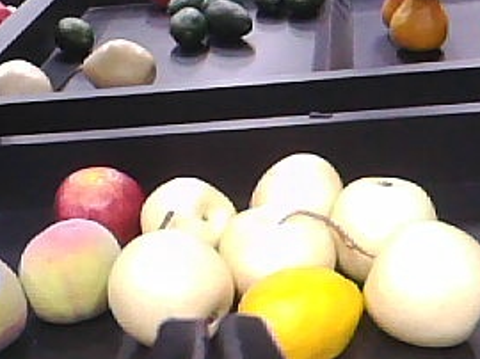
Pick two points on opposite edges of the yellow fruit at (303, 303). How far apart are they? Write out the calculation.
Actual size ≈ 6.5 cm
Edge pixels: (274, 272), (344, 347)
Size in pixels = sqrt((344 - 274)^2 + (347 - 272)^2) = 103 px
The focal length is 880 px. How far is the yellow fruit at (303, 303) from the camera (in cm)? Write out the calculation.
Distance = focal length * actual size / size in pixels = 880 * 6.5 / 103 = 55.5 cm
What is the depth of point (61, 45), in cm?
129.8
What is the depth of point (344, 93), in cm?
88.5
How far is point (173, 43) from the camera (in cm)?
131.3
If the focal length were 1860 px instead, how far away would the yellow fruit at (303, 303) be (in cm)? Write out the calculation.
Distance = focal length * actual size / size in pixels = 1860 * 6.5 / 103 = 117.4 cm
